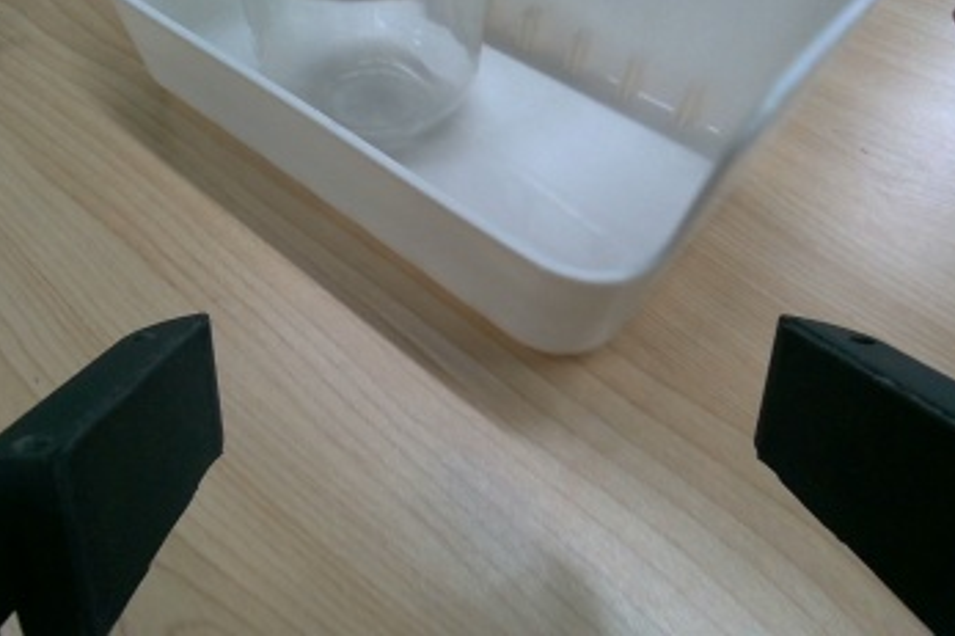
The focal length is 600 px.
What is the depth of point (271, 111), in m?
0.176
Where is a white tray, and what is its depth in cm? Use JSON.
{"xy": [543, 202], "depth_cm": 21.2}
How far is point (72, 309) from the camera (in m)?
0.187
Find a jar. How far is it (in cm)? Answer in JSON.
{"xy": [367, 39], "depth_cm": 17.8}
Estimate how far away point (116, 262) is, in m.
0.198
